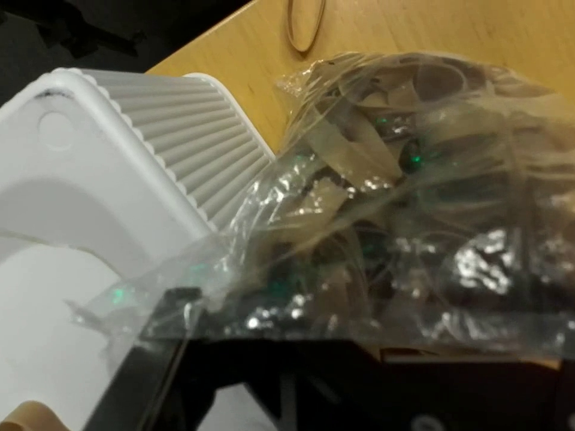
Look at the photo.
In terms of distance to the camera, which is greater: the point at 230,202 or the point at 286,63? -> the point at 286,63
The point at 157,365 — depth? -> about 9.0 cm
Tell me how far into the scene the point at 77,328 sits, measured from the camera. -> about 18.2 cm
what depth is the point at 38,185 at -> about 16.5 cm
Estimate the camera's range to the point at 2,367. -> about 19.2 cm
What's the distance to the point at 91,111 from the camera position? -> about 15.5 cm
